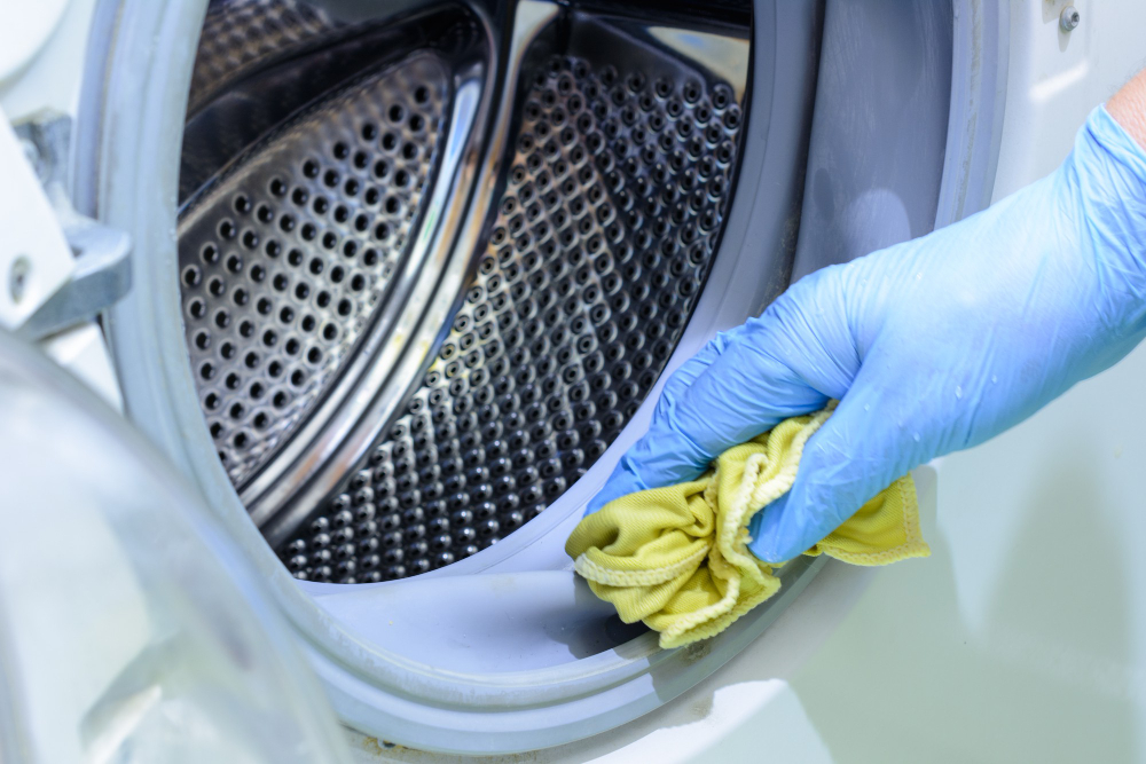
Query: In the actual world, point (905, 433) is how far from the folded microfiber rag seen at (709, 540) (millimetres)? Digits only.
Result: 106
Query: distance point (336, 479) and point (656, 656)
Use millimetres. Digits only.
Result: 308
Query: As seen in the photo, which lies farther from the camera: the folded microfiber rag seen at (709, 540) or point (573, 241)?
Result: point (573, 241)
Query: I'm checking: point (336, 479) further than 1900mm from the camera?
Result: no
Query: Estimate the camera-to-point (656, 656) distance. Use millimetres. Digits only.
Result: 626
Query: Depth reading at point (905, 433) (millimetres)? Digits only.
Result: 586
